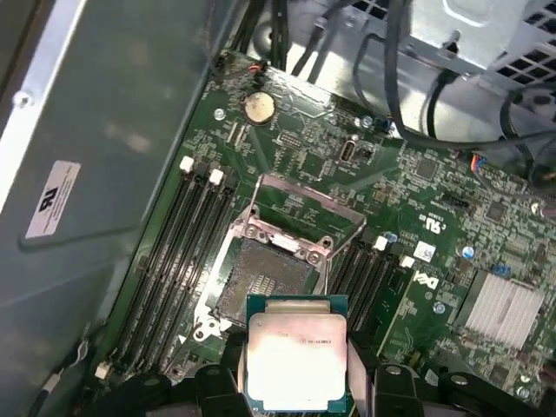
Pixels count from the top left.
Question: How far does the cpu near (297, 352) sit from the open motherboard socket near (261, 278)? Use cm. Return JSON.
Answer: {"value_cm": 9.5}

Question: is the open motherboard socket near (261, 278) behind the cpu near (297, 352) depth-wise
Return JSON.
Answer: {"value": true}

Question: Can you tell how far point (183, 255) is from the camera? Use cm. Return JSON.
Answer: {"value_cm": 23.5}

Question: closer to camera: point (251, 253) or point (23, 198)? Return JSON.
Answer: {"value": "point (23, 198)"}

